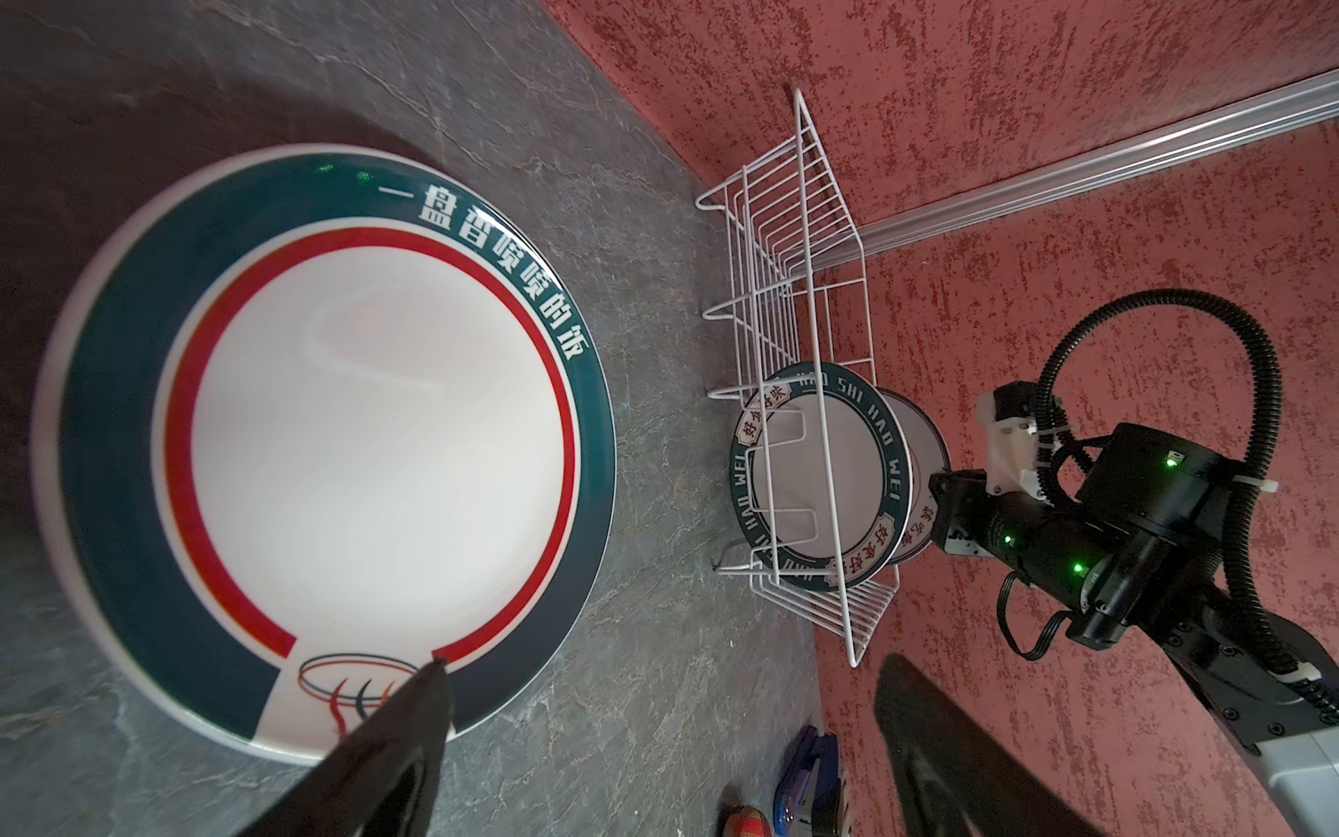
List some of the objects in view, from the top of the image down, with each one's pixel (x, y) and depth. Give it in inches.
1. red object: [912, 105]; 18.3 in
2. red object: [1116, 733]; 21.7 in
3. blue object: [789, 793]; 19.0 in

